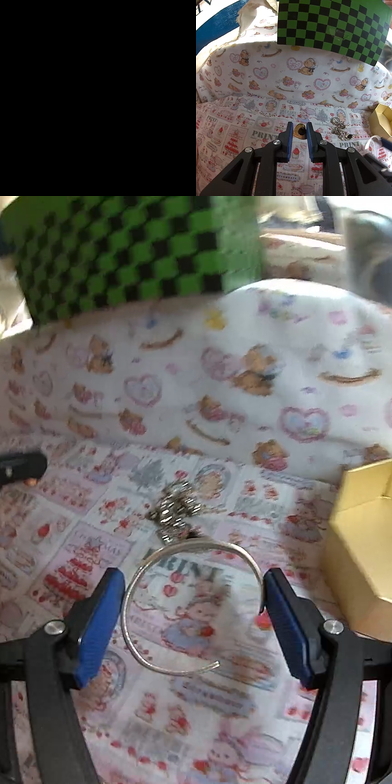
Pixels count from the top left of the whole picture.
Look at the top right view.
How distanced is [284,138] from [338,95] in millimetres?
172

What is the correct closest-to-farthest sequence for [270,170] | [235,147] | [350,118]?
[270,170] → [235,147] → [350,118]

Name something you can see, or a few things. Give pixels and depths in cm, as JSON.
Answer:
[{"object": "round gold brooch", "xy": [300, 131], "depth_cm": 11.7}]

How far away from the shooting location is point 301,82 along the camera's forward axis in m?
0.189

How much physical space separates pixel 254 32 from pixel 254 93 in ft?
0.599

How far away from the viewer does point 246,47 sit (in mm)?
143

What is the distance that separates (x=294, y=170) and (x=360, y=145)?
0.499ft

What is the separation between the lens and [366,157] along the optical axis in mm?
87

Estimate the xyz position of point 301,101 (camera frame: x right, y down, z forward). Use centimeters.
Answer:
(1.8, 0.8, 22.8)

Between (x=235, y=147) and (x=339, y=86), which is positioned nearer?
(x=235, y=147)

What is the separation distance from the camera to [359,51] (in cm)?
10.4

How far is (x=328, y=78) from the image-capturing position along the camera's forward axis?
176 millimetres

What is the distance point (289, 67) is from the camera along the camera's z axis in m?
0.167

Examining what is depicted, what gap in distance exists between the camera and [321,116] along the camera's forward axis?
0.203 m

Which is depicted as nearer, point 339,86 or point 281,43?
point 281,43

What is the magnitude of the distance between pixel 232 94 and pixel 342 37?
0.298 meters

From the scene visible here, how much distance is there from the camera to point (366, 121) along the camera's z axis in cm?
19.7

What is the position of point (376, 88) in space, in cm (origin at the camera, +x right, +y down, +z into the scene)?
(21.1, -2.6, 16.7)
